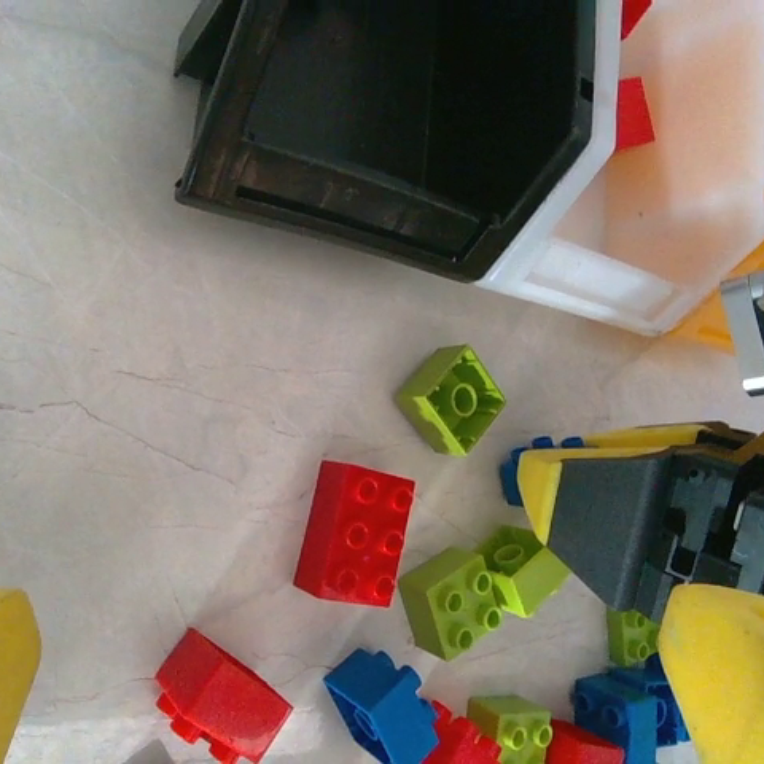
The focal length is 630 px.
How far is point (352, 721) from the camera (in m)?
0.238
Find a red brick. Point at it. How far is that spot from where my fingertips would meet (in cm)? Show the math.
Where the fingertips would meet: at (348, 620), depth: about 9.3 cm
Red brick: at (355, 534), depth: about 22.2 cm
Forward = object depth - fingertip depth = 22.2 - 9.3 = 12.9 cm
Right of the fingertips: about 0.4 cm
Down from the fingertips: about 1.8 cm
Straight-line distance = sqrt(forward^2 + right^2 + down^2) = sqrt(12.9^2 + 0.4^2 + 1.8^2) = 13.0 cm
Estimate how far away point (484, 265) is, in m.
0.236
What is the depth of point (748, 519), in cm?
18.2
